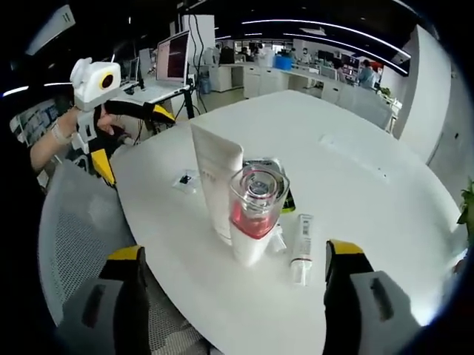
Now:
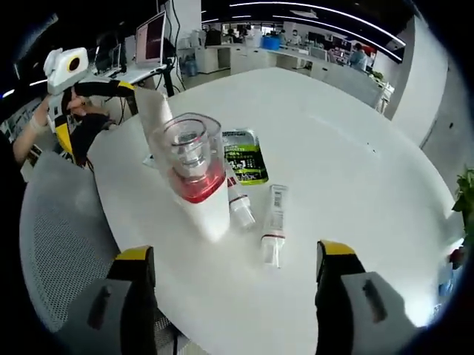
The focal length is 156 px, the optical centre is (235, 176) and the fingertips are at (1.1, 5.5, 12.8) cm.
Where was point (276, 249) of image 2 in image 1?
[303, 270]
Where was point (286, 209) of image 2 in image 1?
[313, 236]
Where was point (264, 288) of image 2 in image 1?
[293, 304]
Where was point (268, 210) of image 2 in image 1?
[297, 237]
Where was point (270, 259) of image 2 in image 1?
[299, 279]
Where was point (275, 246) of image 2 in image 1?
[303, 268]
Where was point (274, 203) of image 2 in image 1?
[303, 231]
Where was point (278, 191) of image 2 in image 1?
[306, 220]
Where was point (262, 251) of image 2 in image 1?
[292, 273]
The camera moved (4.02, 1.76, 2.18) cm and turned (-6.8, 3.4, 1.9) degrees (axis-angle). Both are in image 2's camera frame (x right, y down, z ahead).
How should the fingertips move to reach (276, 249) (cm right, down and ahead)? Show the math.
In image 1: (303, 270)
Lens distortion: too large to triangulate
Estimated depth ≈ 16.8 cm
Right of the camera ≈ 4.9 cm
Down from the camera ≈ 8.7 cm
Offset = (right, down, depth) - fingertips = (4.9, 8.7, 16.8) - (1.1, 5.5, 12.8) = (3.8, 3.2, 4.0) cm
Between the fingers? no
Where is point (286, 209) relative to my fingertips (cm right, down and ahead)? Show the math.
In image 1: (313, 236)
Lens distortion: too large to triangulate
Estimated depth ≈ 19.8 cm
Right of the camera ≈ 6.8 cm
Down from the camera ≈ 4.4 cm
Offset = (right, down, depth) - fingertips = (6.8, 4.4, 19.8) - (1.1, 5.5, 12.8) = (5.7, -1.1, 7.0) cm
Between the fingers? no
